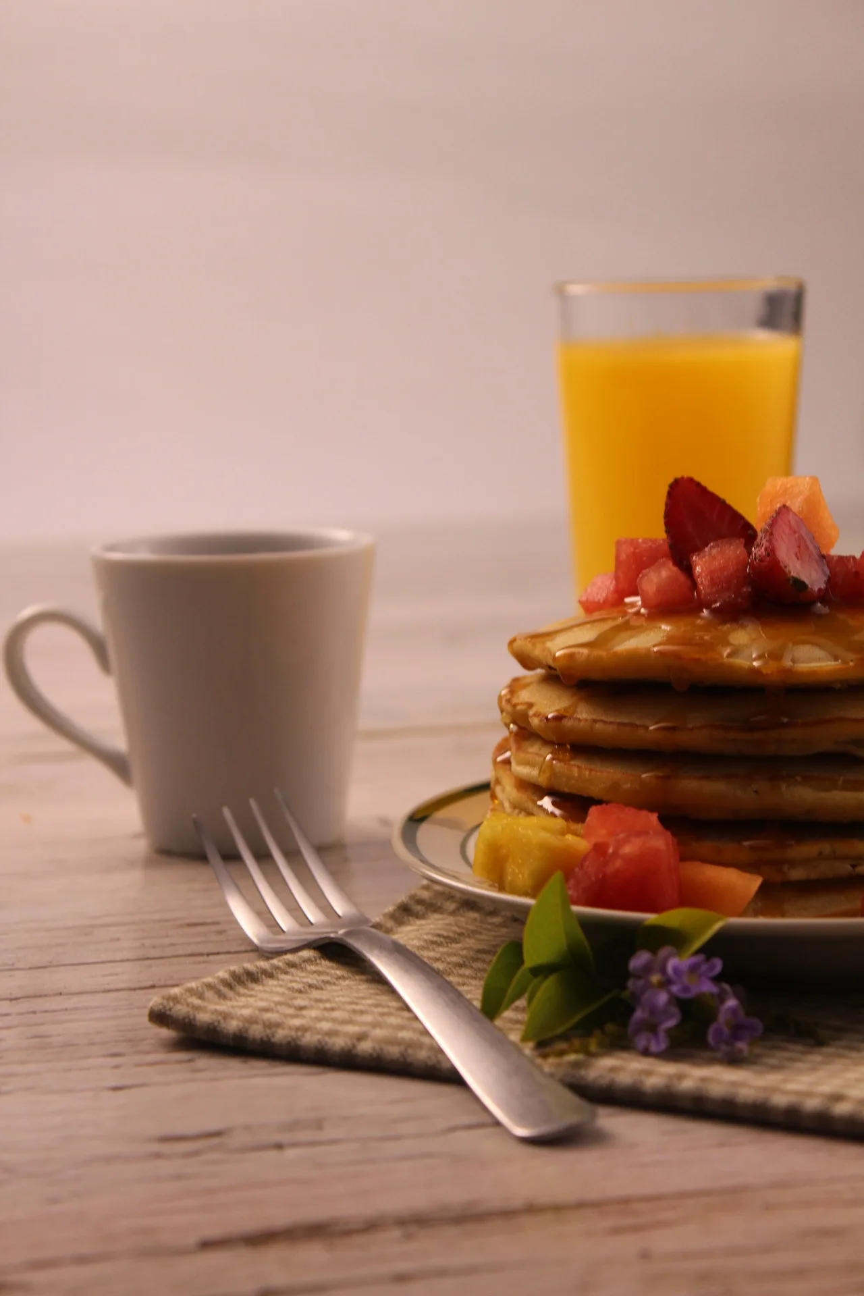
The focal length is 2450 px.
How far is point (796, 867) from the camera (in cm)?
78.8
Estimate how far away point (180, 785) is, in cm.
103.0
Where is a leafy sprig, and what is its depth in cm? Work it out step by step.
Location: (618, 980)
Edges: (494, 962), (761, 1024)
Size in pixels = sqrt((761 - 494)**2 + (1024 - 962)**2) = 274 px
Physical size ~ 8.3 cm
Depth = focal length * physical size / size in pixels = 2450 * 8.3 / 274 = 74.2 cm
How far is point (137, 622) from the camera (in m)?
1.017
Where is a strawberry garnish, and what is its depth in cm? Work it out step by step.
Location: (788, 560)
Edges: (775, 512), (800, 601)
Size in pixels = sqrt((800 - 775)**2 + (601 - 512)**2) = 92 px
Physical size ~ 3.2 cm
Depth = focal length * physical size / size in pixels = 2450 * 3.2 / 92 = 85.2 cm
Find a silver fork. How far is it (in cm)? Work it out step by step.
Location: (407, 976)
Edges: (193, 817), (578, 1128)
Size in pixels = sqrt((578 - 193)**2 + (1128 - 817)**2) = 495 px
Physical size ~ 14.8 cm
Depth = focal length * physical size / size in pixels = 2450 * 14.8 / 495 = 73.3 cm
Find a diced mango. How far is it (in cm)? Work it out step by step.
Location: (525, 852)
Edges: (474, 854), (587, 848)
Size in pixels = sqrt((587 - 474)**2 + (854 - 848)**2) = 113 px
Physical size ~ 3.7 cm
Depth = focal length * physical size / size in pixels = 2450 * 3.7 / 113 = 80.2 cm
